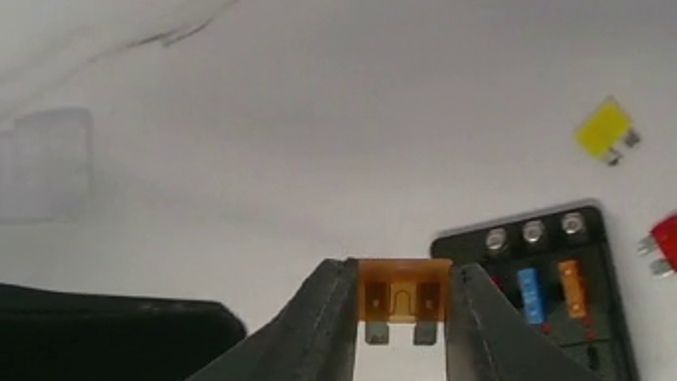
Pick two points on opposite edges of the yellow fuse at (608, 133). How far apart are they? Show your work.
Physical size ≈ 2.0 cm
Edges: (589, 153), (628, 114)
Size in the image = √((628 − 589)² + (153 − 114)²) = 55 px
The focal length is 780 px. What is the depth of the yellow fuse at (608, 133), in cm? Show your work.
Depth = focal length × physical size ÷ size in the image = 780 × 2.0 ÷ 55 = 28.4 cm
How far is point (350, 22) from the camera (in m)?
0.335
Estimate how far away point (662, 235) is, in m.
0.278
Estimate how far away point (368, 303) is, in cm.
13.6
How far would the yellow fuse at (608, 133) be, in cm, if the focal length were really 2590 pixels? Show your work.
Depth = focal length × physical size ÷ size in the image = 2590 × 2.0 ÷ 55 = 94.2 cm
